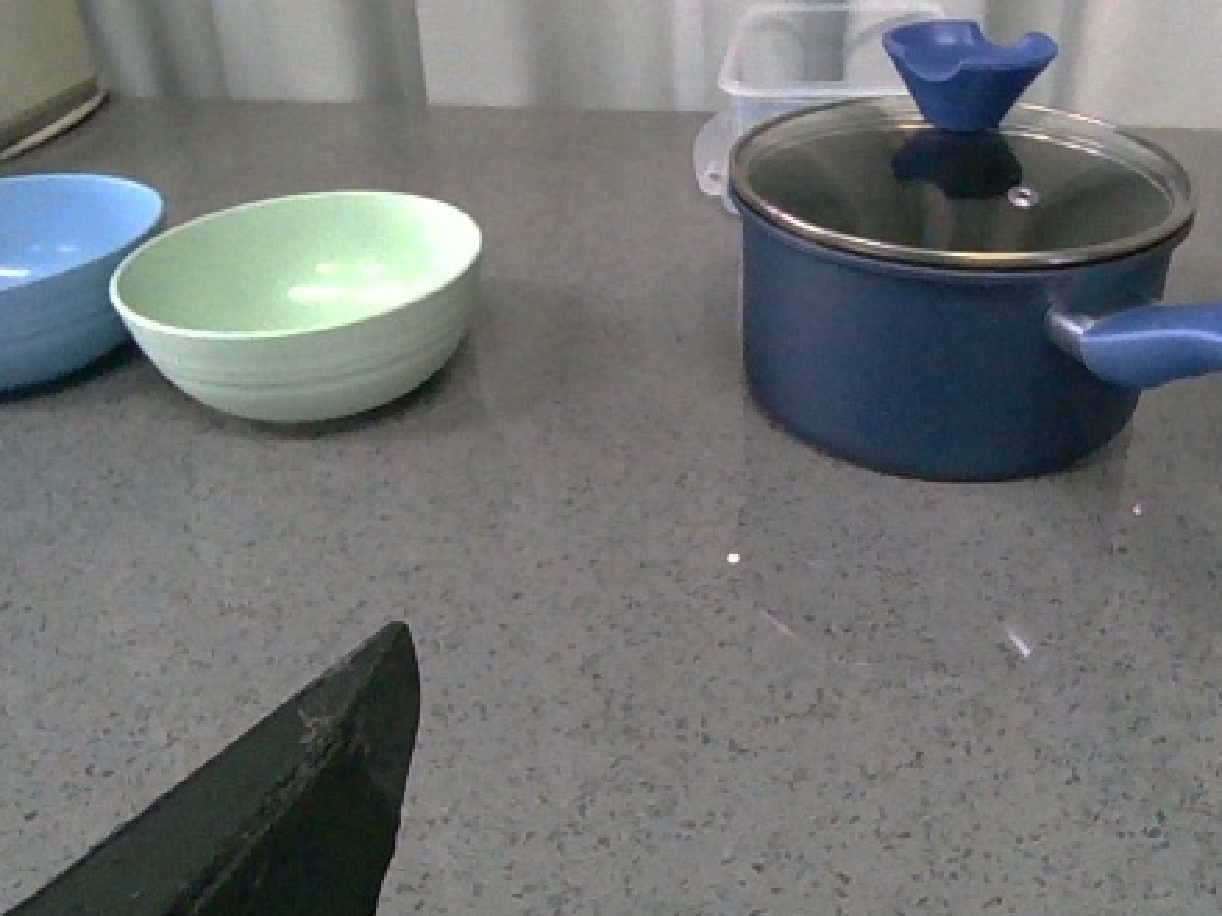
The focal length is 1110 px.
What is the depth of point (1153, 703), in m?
0.302
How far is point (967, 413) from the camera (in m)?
0.372
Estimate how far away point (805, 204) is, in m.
0.375
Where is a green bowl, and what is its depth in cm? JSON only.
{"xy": [293, 343], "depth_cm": 36.8}
